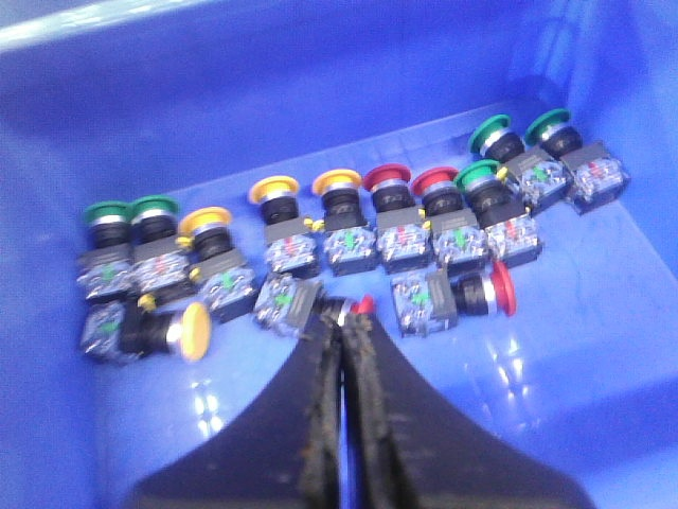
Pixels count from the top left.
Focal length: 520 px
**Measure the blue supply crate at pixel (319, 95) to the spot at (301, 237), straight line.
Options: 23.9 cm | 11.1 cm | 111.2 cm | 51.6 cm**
11.1 cm

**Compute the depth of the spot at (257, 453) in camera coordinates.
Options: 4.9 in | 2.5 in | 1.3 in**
2.5 in

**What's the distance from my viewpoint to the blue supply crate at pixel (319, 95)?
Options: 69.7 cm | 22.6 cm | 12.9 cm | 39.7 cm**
39.7 cm

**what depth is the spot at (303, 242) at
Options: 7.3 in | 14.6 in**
14.6 in

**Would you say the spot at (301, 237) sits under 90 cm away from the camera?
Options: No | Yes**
Yes

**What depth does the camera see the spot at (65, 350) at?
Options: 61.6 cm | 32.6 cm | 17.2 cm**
32.6 cm

